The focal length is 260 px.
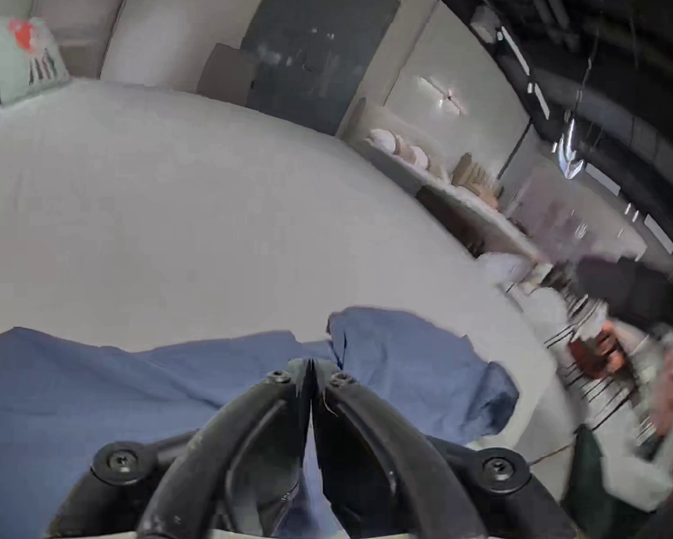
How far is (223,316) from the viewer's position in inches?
7.91

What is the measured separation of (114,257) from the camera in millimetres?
174

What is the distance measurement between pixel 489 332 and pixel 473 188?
471.7cm

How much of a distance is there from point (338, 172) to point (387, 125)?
8.684 ft

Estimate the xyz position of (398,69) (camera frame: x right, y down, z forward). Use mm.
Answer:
(845, -2504, 2545)

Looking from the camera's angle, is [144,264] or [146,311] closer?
[146,311]

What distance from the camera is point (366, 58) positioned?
2.330m

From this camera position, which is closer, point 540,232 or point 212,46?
point 212,46

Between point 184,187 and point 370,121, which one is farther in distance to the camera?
point 370,121

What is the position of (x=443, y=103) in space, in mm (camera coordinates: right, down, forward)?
(1655, -2428, 3095)

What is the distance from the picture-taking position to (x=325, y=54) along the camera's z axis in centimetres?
216.2

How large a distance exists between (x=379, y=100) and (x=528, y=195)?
5423 mm

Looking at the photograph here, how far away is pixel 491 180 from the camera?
4604 millimetres

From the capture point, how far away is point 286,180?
49.6cm

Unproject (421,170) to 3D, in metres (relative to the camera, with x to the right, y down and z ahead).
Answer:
(0.995, -1.119, 2.709)

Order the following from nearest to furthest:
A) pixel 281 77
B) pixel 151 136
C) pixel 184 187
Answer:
pixel 184 187
pixel 151 136
pixel 281 77

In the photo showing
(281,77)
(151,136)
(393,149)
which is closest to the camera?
(151,136)

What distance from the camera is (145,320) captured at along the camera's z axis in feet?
0.514

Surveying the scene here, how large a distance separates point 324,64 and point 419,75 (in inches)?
53.37

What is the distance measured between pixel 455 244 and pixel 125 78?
9.837 feet

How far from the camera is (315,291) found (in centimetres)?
28.4

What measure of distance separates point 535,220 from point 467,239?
621.9 centimetres

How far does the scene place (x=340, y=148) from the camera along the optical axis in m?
1.156
